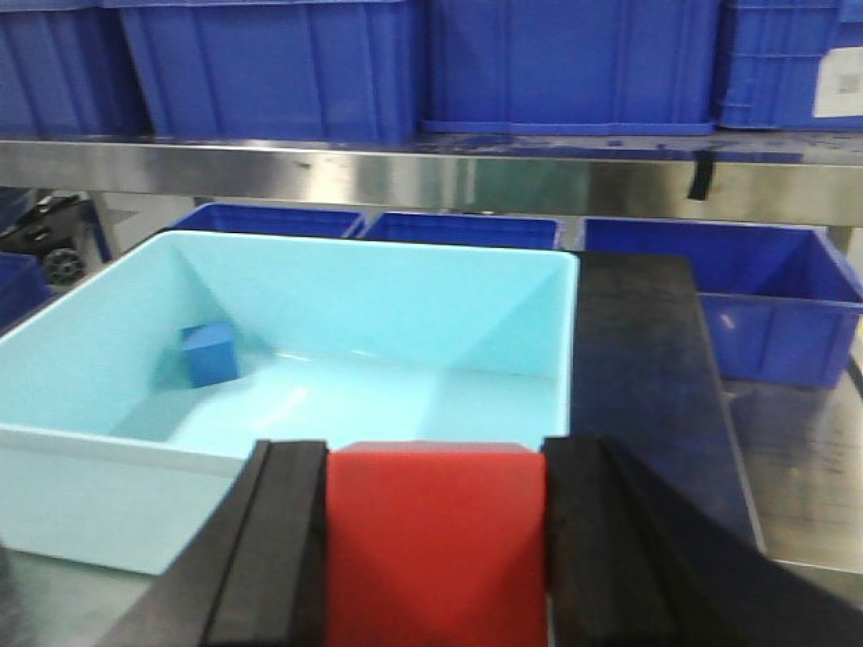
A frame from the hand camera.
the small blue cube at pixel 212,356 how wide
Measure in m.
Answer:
~0.037 m
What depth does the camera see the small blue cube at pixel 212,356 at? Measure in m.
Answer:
~0.495 m
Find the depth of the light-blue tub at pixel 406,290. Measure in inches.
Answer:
~19.4 in
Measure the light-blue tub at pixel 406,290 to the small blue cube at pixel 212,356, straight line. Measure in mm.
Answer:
~152 mm
